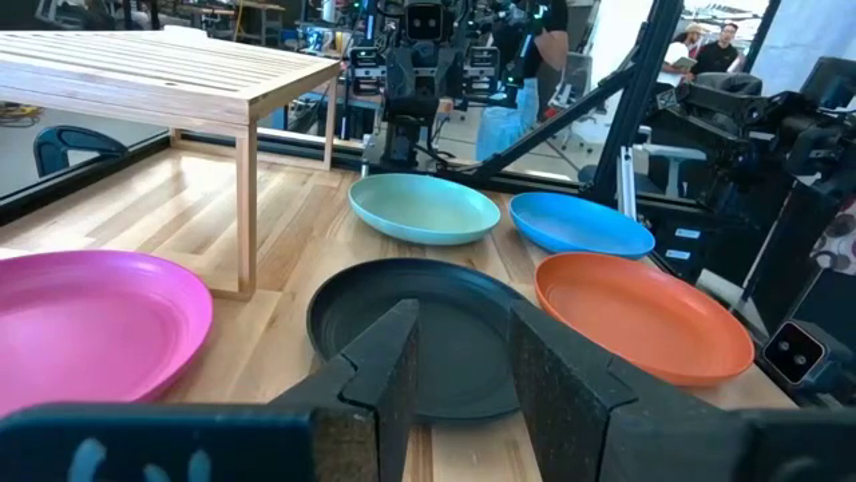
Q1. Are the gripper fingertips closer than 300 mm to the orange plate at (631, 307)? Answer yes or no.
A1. No.

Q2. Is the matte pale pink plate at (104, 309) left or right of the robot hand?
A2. Left.

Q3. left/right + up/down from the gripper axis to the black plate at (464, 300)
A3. Right 21 mm, down 135 mm.

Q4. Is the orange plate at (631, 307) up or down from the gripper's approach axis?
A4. Down.

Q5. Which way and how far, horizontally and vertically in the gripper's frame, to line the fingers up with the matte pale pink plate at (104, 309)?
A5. Left 257 mm, down 101 mm.

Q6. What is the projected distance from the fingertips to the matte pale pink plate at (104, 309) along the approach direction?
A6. 190 mm.

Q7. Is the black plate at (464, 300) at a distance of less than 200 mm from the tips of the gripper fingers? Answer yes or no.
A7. No.

